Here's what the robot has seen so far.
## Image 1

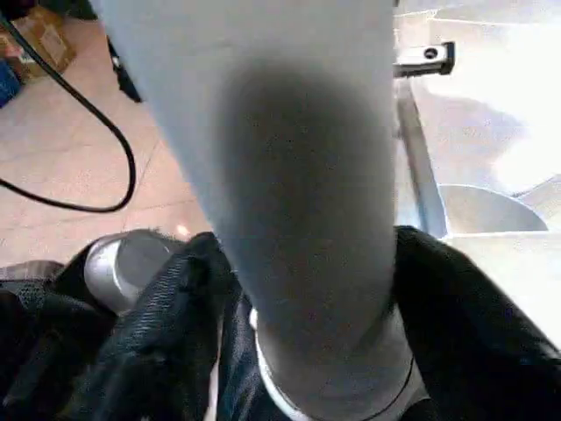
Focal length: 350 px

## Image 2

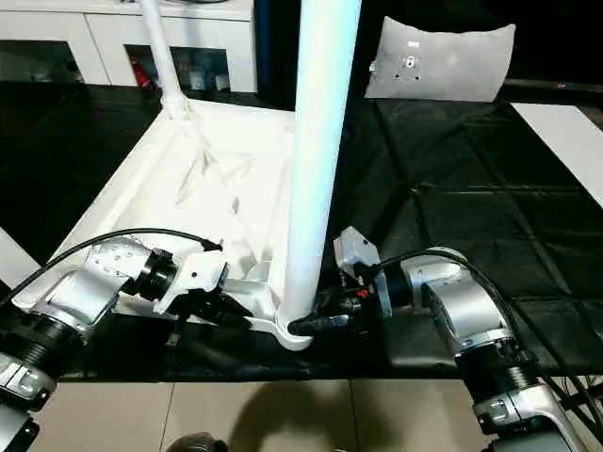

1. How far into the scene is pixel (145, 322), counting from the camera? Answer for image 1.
Roughly 0.069 metres.
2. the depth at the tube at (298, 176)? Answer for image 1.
Roughly 0.060 metres.
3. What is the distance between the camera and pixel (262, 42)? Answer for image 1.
Roughly 0.049 metres.
